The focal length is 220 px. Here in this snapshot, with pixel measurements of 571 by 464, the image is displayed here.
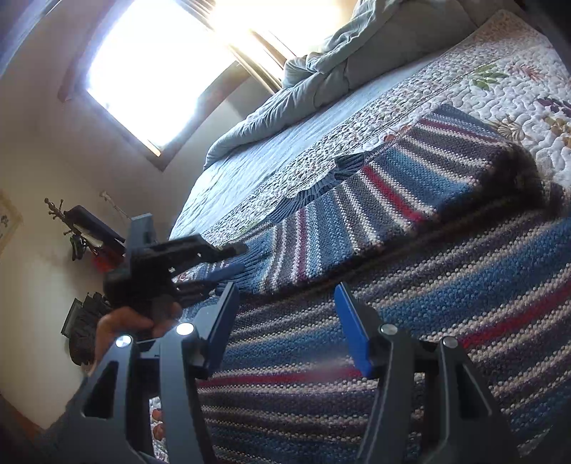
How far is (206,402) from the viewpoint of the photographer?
0.195 meters

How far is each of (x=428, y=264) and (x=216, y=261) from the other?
0.727ft

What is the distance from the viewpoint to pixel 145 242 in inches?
8.50

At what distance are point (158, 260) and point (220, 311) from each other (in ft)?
0.472

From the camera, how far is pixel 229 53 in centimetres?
120.7

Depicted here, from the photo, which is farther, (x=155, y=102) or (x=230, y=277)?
(x=155, y=102)

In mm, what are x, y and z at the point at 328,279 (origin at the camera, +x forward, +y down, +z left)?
(197, 41, -38)

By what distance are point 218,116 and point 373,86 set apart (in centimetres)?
160.4

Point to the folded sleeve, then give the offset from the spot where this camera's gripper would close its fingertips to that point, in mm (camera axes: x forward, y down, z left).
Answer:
(374,211), offset (79, -60, -88)

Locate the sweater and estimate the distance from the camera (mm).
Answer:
(445, 286), 116 mm

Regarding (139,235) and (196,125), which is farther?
(196,125)

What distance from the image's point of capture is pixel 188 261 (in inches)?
8.90

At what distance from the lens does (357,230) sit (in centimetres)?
20.9

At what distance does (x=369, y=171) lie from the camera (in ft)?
0.842

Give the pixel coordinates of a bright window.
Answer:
(157, 67)

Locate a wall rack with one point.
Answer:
(82, 231)

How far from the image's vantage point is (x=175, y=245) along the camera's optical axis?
0.207 metres

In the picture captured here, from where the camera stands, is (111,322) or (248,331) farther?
(248,331)

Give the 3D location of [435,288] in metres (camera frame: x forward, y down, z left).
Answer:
(0.121, 0.037, -0.101)

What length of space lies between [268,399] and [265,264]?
172 millimetres

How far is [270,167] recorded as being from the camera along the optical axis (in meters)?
0.647
